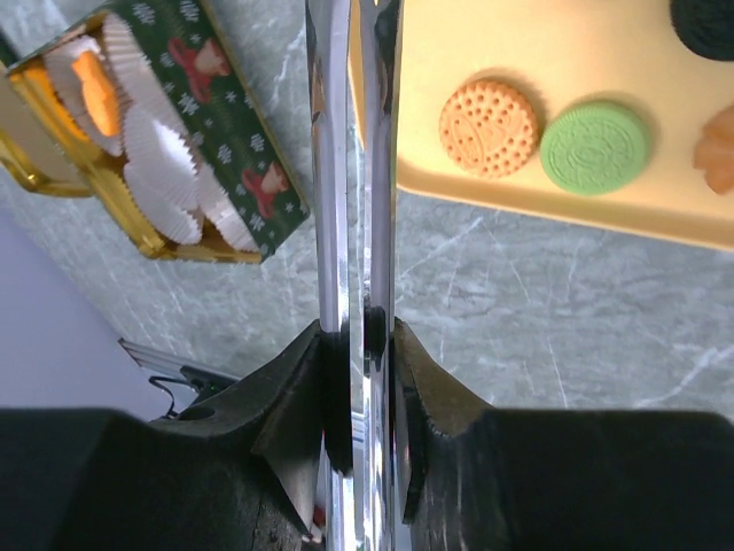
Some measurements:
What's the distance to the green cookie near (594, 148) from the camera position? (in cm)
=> ~19.9 cm
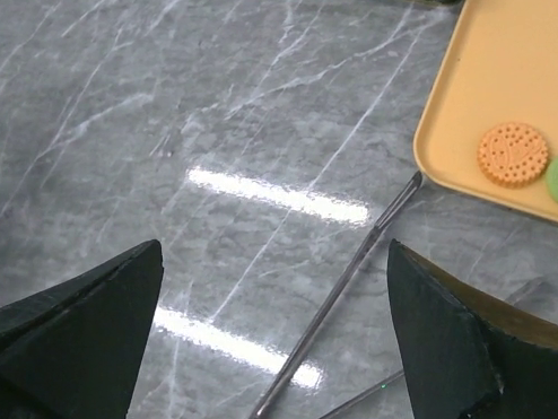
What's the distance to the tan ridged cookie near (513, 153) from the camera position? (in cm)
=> ~32.2 cm
